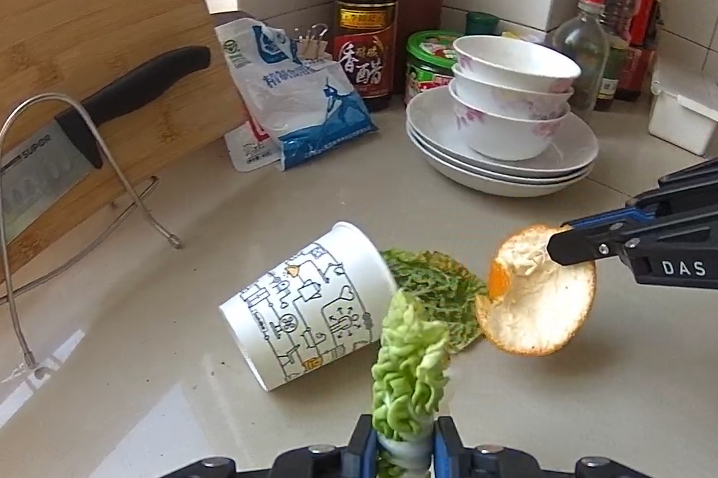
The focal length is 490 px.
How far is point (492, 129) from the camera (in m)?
0.377
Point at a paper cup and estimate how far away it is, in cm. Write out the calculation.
Position in the image: (320, 305)
Opposite edges: (245, 359), (384, 262)
Size in the image = sqrt((384 - 245)**2 + (359 - 262)**2) = 169 px
Real size ~ 8.5 cm
Depth = focal length * real size / size in the image = 490 * 8.5 / 169 = 24.6 cm
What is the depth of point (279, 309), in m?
0.232
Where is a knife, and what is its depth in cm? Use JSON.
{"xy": [34, 169], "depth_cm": 22.7}
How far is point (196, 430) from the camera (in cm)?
24.1
